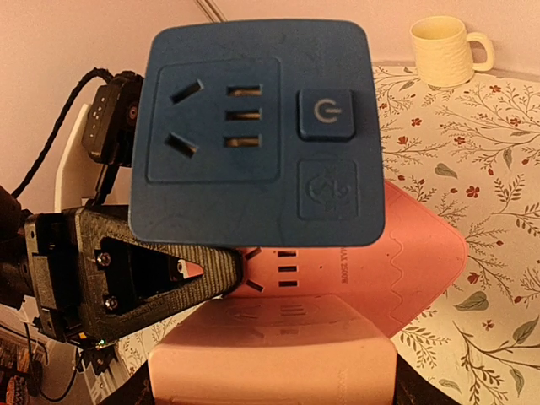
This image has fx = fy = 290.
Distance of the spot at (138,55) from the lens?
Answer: Maybe 0.584 m.
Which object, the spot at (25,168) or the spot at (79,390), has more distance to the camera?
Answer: I'd go with the spot at (25,168).
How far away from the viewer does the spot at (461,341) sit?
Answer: It's about 0.199 m away.
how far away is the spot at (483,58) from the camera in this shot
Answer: Close to 0.321 m.
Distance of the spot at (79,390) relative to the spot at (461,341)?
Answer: I get 0.652 m.
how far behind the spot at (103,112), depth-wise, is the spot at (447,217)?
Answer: That's about 0.139 m.
